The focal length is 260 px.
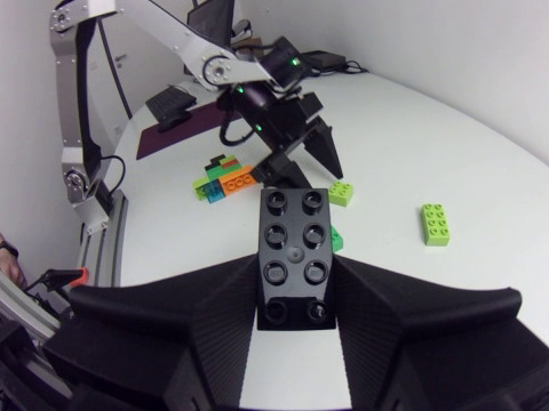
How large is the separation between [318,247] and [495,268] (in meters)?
0.311

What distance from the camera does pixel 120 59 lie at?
78.43 inches

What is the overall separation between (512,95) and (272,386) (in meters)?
0.726

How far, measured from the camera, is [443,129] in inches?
19.71

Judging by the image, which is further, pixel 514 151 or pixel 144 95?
pixel 144 95

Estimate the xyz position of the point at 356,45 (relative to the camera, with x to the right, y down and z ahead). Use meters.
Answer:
(0.317, -0.648, 0.868)

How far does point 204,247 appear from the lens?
0.383m

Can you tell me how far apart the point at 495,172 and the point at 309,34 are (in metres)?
1.203

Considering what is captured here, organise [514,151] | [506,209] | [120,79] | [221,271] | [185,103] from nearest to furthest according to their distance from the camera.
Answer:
[221,271]
[506,209]
[514,151]
[185,103]
[120,79]

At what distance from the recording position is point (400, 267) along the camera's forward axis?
291 mm

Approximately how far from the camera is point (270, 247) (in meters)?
0.106

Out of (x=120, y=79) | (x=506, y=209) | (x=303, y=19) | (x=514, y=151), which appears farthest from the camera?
(x=120, y=79)

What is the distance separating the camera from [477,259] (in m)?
0.262

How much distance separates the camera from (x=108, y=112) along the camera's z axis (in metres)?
2.277

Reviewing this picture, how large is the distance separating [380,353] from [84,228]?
1.837 feet

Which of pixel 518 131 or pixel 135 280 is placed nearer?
pixel 135 280

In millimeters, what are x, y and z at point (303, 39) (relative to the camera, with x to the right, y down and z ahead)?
(146, -940, 1253)

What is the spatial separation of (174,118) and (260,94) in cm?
55.7

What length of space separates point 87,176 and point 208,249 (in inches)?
9.84

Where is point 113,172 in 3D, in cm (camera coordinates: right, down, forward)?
(-46.7, -8.7, 64.6)

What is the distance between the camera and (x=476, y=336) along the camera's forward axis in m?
0.033

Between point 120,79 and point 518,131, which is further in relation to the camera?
point 120,79

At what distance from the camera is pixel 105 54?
1.891 m
